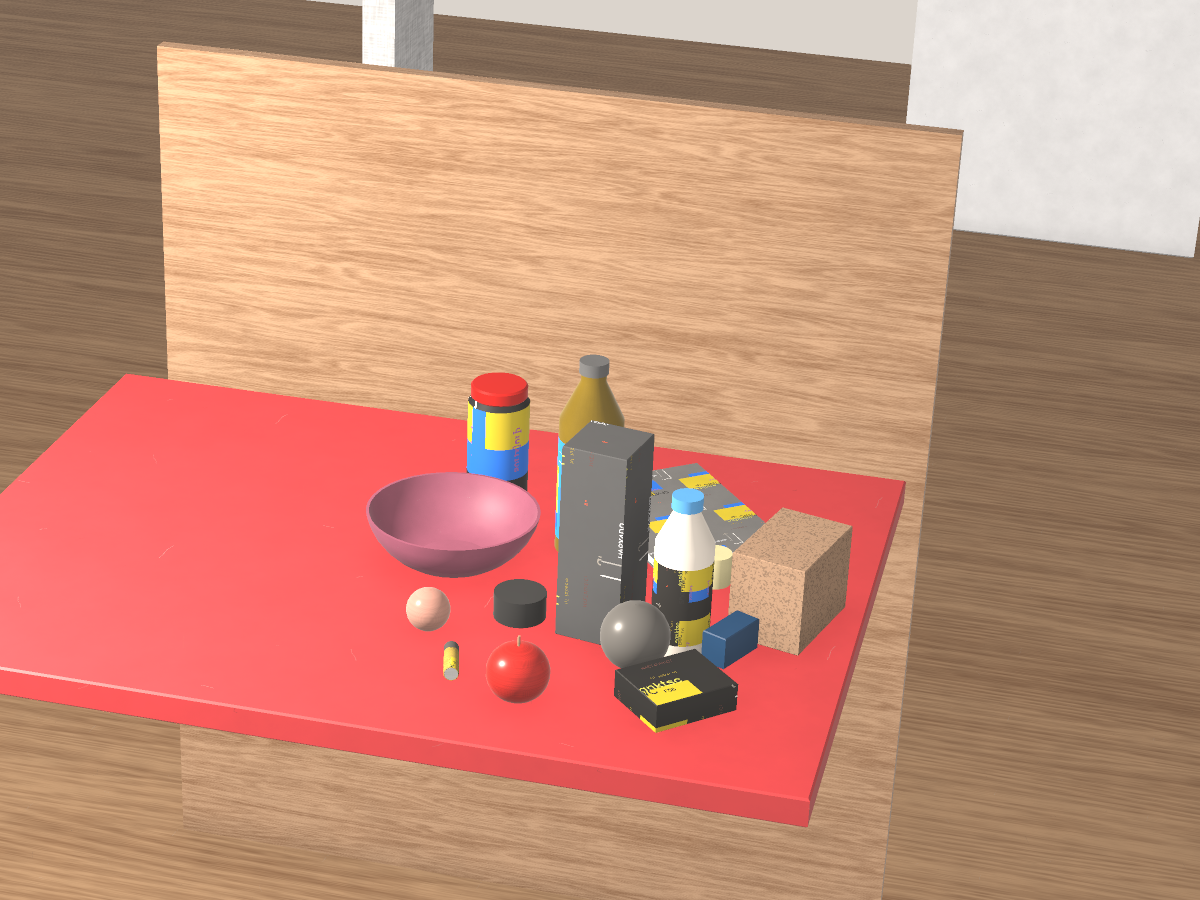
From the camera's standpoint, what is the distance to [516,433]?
8.641 ft

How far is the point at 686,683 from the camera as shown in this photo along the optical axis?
2.329 meters

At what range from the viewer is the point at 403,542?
2.500m

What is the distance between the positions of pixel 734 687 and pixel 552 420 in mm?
779

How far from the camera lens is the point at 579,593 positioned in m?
2.432

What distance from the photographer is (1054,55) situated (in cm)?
547.7

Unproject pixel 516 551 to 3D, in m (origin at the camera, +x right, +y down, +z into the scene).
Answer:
(-0.083, 0.101, 2.536)

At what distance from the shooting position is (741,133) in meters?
2.844

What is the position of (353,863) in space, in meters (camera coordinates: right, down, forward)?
(-0.327, 0.549, 3.373)

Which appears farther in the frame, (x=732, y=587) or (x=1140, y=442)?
(x=1140, y=442)

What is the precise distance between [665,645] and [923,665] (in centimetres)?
160.1

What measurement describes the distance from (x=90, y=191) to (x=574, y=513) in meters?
3.533

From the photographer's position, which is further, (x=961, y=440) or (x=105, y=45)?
(x=105, y=45)

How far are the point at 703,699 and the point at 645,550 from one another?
19.6cm

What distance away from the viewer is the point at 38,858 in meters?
3.354

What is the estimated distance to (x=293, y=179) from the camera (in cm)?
299.7

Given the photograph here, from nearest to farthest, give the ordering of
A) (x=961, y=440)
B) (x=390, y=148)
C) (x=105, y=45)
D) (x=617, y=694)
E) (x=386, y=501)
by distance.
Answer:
1. (x=617, y=694)
2. (x=386, y=501)
3. (x=390, y=148)
4. (x=961, y=440)
5. (x=105, y=45)

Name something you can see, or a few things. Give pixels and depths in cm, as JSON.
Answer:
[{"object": "ball", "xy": [428, 609], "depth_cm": 243.1}, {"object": "bottle", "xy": [684, 571], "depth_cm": 238.4}]
